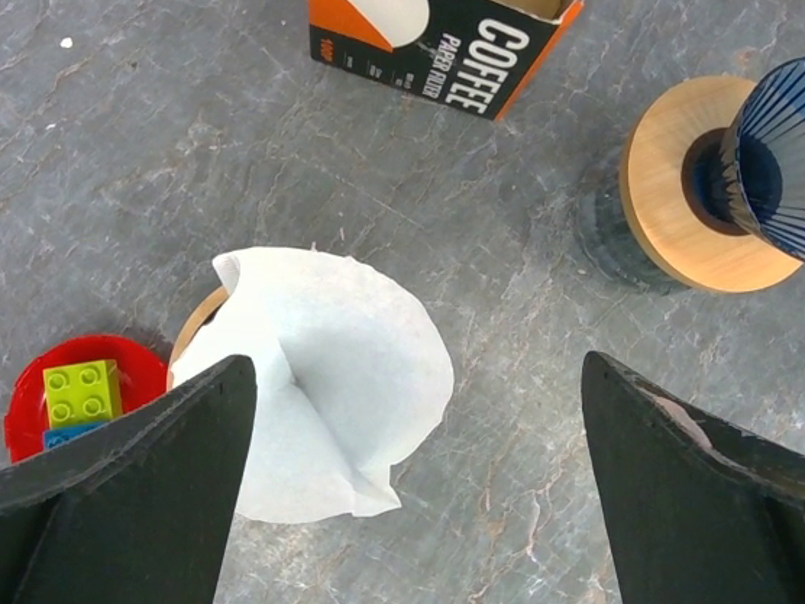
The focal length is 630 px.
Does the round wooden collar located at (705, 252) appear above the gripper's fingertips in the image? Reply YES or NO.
YES

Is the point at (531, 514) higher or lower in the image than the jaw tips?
lower

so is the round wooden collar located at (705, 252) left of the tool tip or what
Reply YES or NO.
NO

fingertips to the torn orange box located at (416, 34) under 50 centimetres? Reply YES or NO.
YES

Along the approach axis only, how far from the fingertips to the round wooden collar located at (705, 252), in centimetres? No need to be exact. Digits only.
14

